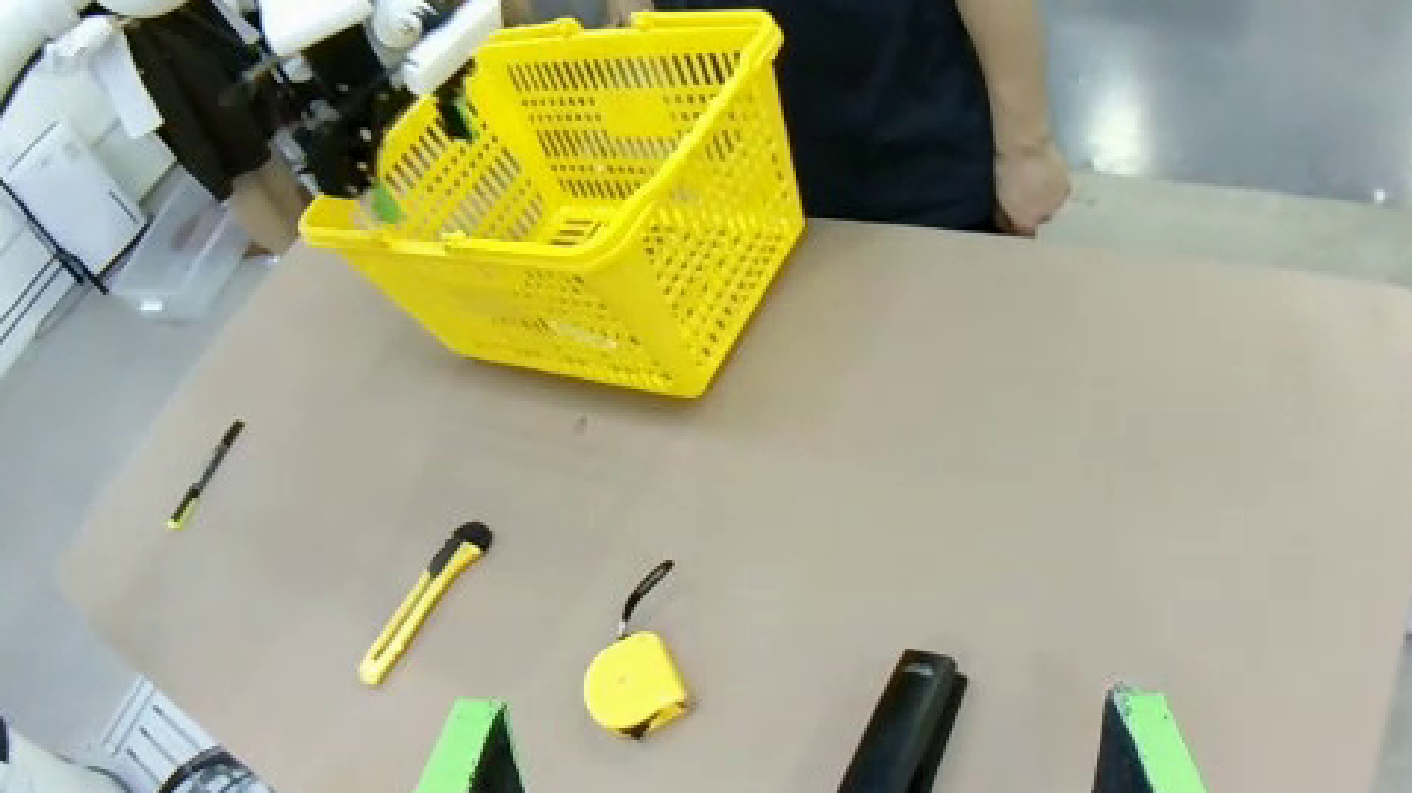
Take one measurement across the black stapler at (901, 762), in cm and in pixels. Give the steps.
Actual size ≈ 4.0 cm
Edge pixels: (860, 748), (932, 774)
Size in the image = √((932 - 860)² + (774 - 748)²) = 77 px
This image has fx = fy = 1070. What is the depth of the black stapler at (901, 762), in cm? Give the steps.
Distance from the camera = focal length · actual size / size in the image = 1070 · 4.0 / 77 = 55.6 cm
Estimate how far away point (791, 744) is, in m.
0.587
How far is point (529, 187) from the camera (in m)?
0.964
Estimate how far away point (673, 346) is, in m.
0.722
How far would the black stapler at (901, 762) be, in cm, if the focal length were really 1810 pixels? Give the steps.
Distance from the camera = focal length · actual size / size in the image = 1810 · 4.0 / 77 = 94.0 cm
